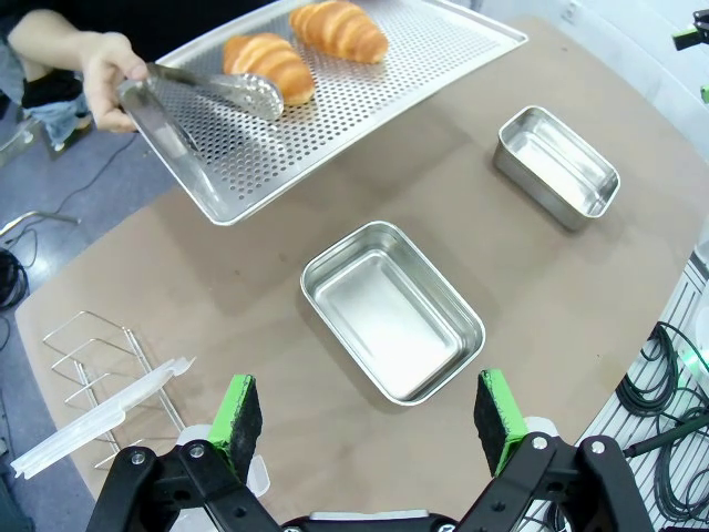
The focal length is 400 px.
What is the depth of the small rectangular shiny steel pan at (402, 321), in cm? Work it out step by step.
Physical size ≈ 13.0 cm
Edges: (346, 349), (437, 271)
Size in the image = √((437 − 346)² + (349 − 271)²) = 120 px
Depth = focal length × physical size / size in the image = 400 × 13.0 / 120 = 43.3 cm
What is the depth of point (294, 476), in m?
0.382
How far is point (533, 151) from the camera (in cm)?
56.3
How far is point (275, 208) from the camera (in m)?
0.507
